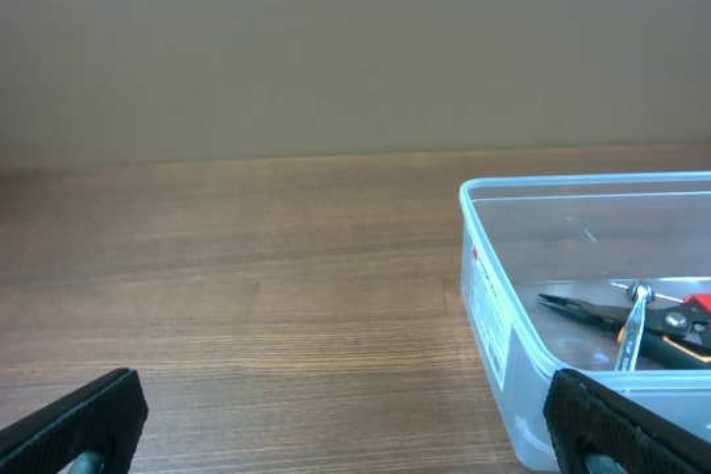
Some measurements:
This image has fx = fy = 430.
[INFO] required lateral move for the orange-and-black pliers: Right
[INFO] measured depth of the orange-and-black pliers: 11.1 inches
